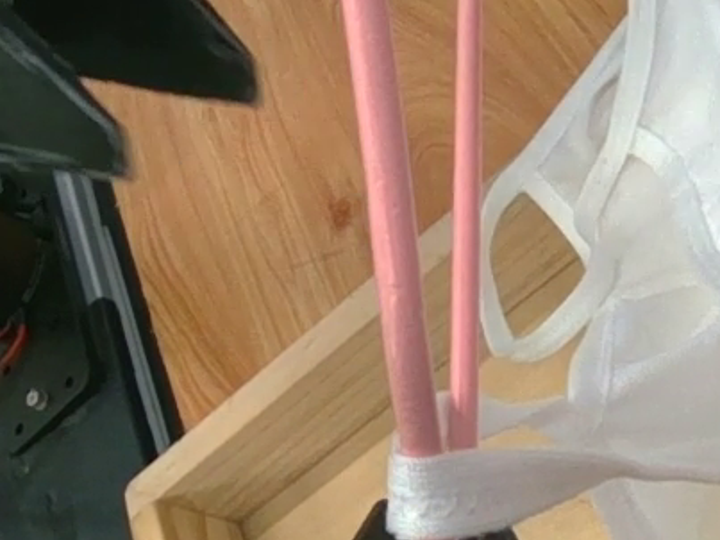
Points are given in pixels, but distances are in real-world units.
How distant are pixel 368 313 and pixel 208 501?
11.0 cm

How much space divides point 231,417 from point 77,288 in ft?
0.674

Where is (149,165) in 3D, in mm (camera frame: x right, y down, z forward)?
(-108, -53, 623)

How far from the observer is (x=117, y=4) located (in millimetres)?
305

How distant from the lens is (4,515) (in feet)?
1.917

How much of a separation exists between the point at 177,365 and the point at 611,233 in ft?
0.831

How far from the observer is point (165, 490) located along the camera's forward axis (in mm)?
441

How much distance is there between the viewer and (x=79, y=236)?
24.65 inches

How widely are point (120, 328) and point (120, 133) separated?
13.55 inches

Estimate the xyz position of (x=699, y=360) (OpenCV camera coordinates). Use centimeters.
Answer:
(8.2, 2.2, 27.3)

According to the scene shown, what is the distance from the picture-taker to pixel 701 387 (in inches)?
10.53

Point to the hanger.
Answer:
[367,33]

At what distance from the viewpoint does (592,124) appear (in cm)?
37.3

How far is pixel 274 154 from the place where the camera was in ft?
1.833

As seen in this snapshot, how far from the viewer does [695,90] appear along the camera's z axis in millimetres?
345
